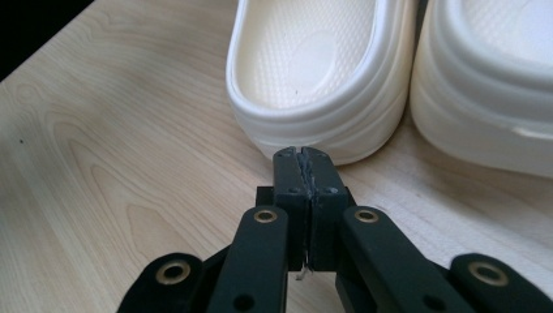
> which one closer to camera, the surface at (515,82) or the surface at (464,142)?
The surface at (515,82)
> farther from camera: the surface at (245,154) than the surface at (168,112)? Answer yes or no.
No
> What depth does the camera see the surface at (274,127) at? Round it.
11 centimeters
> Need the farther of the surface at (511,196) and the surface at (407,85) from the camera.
The surface at (407,85)
